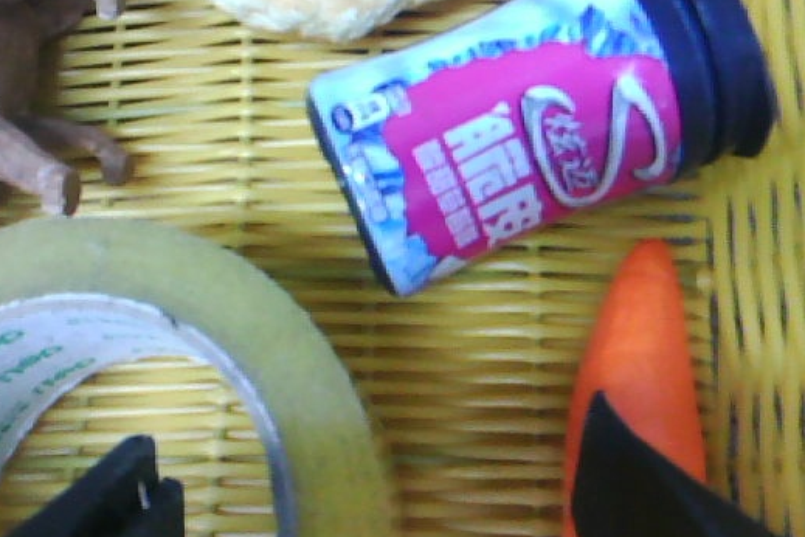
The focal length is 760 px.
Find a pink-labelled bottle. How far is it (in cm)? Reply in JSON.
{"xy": [534, 121], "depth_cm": 14.3}
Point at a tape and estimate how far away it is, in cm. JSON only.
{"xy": [324, 388], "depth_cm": 12.8}
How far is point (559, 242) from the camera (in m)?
0.18
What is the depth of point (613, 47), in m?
0.14
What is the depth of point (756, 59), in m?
0.14
